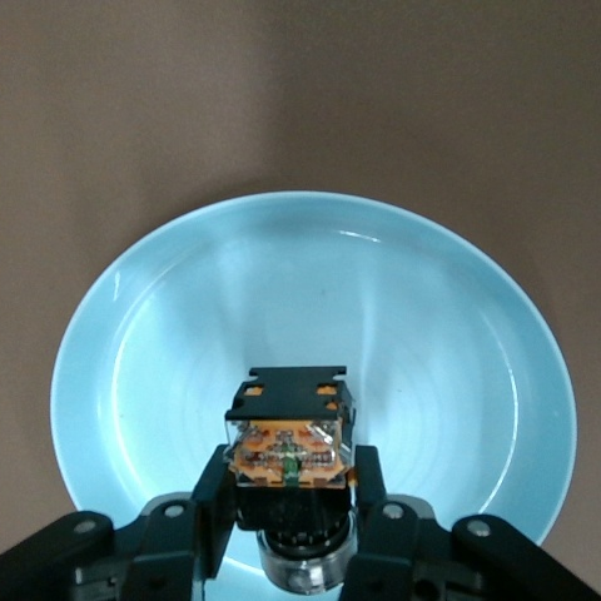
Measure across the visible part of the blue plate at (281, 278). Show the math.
Actual span ≈ 17.1 cm
Opposite edges: (59, 353), (566, 371)
Span in pixels = sqrt((566 - 59)^2 + (371 - 353)^2) = 507 px
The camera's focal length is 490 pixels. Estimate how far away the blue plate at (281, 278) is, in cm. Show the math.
Depth = focal length * actual span / span in pixels = 490 * 17.1 / 507 = 16.5 cm
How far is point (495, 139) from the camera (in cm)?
15.4
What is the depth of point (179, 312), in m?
0.173
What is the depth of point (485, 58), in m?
0.147
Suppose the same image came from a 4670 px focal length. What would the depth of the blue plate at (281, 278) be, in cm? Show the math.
Depth = focal length * actual span / span in pixels = 4670 * 17.1 / 507 = 157.5 cm
